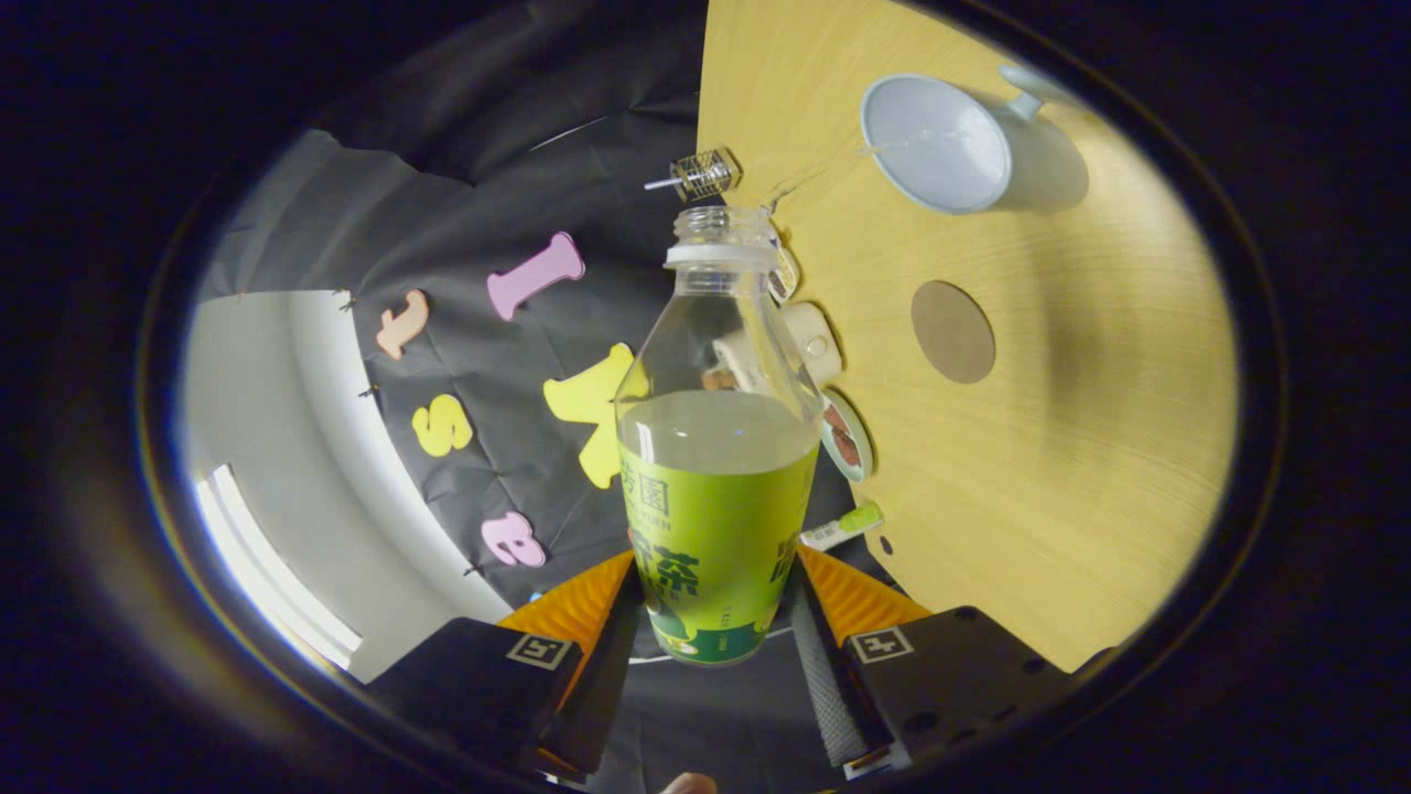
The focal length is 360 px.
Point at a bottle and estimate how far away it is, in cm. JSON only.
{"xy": [718, 400], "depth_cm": 8.5}
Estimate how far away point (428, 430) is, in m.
0.85
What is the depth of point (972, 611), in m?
0.06
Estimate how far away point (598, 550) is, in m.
0.93
